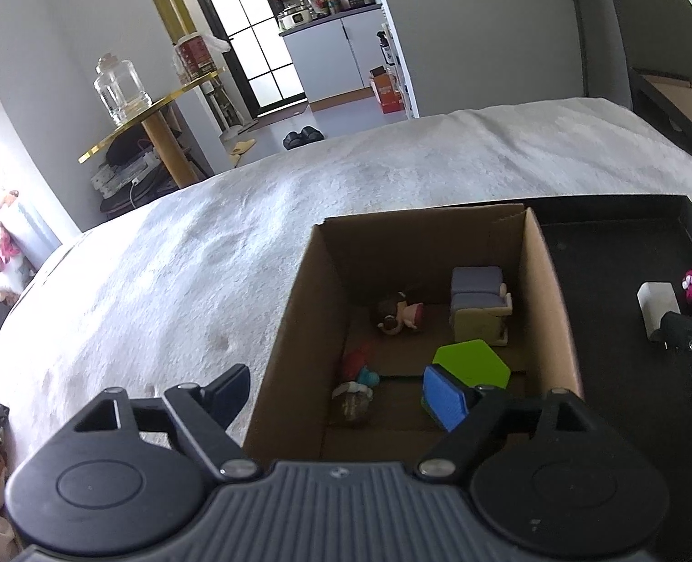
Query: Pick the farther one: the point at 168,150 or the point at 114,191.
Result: point at 114,191
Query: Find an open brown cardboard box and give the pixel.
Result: 549,303
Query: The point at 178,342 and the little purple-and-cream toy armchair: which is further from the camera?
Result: point at 178,342
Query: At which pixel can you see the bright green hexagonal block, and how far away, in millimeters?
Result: 472,362, 165 mm
